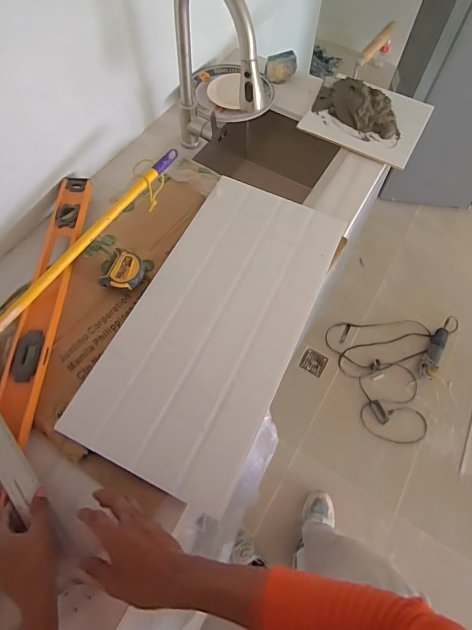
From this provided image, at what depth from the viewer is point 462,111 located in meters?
1.75

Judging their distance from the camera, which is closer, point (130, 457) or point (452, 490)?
point (130, 457)

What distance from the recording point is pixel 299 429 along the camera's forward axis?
1643 millimetres

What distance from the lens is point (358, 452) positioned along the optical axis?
160.8 cm

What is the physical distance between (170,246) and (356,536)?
4.396 feet

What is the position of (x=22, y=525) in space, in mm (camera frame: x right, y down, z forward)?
(-306, 299, 587)

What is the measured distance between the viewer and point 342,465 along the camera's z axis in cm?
159.4

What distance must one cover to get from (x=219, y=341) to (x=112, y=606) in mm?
400

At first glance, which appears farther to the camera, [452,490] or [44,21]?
[452,490]

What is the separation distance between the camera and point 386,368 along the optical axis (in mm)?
1739

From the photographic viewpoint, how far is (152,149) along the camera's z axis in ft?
3.23

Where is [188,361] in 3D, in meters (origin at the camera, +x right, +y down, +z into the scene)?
(-0.082, 0.079, 0.683)

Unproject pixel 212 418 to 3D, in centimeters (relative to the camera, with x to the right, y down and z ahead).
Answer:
(-3.8, 16.7, 64.9)

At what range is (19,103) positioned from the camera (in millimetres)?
710

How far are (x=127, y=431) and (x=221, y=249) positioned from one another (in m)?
0.38

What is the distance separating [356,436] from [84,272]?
132.7cm

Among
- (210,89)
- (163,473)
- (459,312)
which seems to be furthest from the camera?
(459,312)

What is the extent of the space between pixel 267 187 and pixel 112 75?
530 mm

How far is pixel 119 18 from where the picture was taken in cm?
76.3

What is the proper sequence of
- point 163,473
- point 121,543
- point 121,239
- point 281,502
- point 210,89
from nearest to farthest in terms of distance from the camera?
point 121,543
point 163,473
point 121,239
point 210,89
point 281,502

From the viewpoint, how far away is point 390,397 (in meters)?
1.69

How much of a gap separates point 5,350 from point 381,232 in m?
1.90

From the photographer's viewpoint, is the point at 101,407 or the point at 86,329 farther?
the point at 86,329
